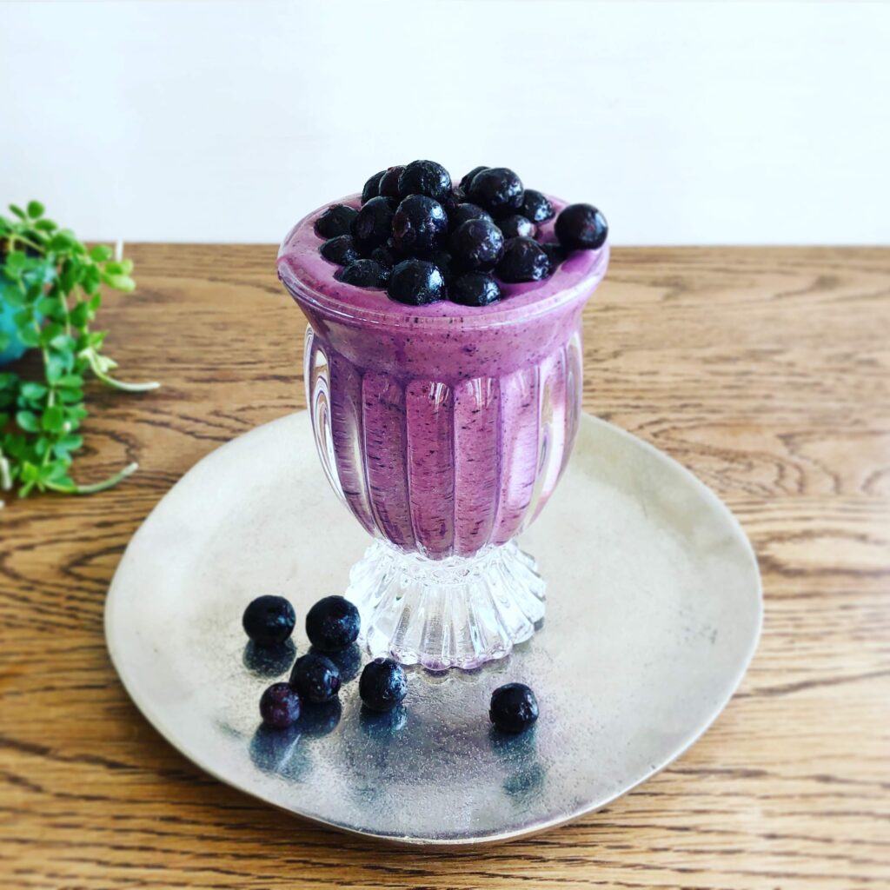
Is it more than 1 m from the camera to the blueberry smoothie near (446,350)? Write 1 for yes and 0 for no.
0

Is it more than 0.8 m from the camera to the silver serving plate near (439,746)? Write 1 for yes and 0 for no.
0

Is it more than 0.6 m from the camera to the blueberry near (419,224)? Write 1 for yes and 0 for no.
0

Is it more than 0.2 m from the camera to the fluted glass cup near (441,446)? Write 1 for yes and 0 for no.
1

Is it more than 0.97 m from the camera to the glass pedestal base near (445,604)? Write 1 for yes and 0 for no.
0

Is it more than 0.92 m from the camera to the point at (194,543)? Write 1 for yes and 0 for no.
0

